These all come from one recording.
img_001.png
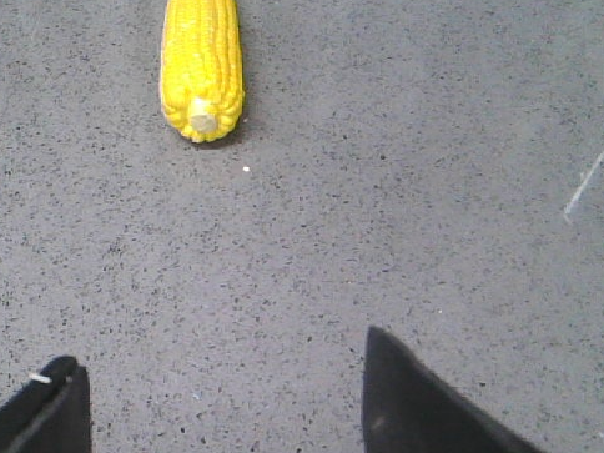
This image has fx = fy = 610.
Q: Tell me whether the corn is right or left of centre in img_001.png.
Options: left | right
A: left
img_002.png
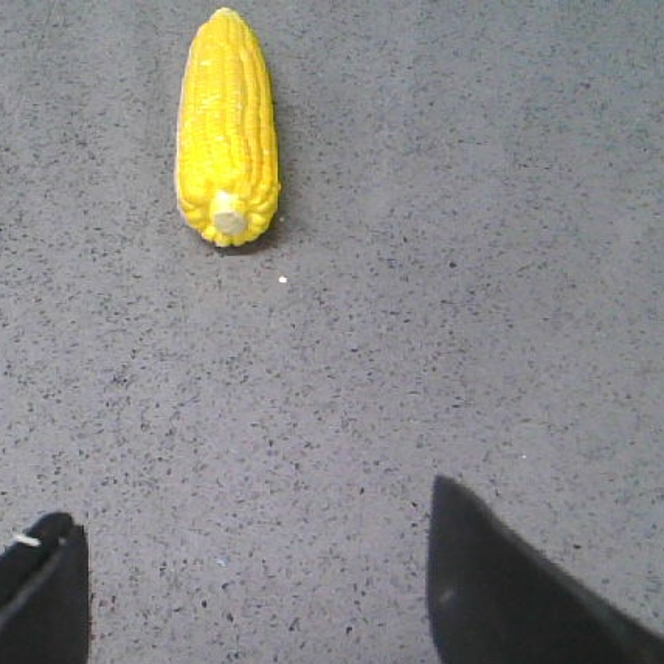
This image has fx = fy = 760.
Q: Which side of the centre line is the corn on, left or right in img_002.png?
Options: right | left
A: left
